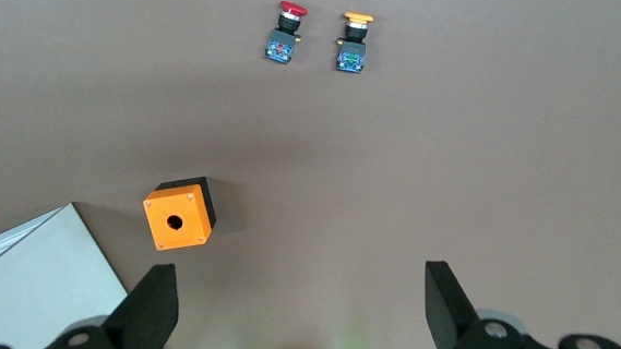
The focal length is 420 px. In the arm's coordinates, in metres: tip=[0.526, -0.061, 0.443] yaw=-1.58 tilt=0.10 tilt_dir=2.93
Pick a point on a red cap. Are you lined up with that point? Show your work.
Red cap: at (290, 8)
Spot straight below the gripper: (324, 89)
Offset right in the picture ≈ -0.042 m
Offset up in the picture ≈ 0.113 m
Picture right, in the arm's axes = (cos(yaw), sin(yaw)) = (cos(-1.58), sin(-1.58)) = (-0.009, -1.000)
Picture up, in the arm's axes = (-sin(yaw), cos(yaw)) = (1.000, -0.009)
Move = offset right × picture right + offset up × picture up = -0.042 × (-0.009, -1.000) + 0.113 × (1.000, -0.009) = (0.113, 0.041) m
New position = tip + move = (0.526, -0.061) + (0.113, 0.041) = (0.639, -0.020) m
Distance to move = √(0.113² + 0.041²) = 0.120 m
Lined up (within 0.02 m)? 0.120 ≥ 0.02, so no
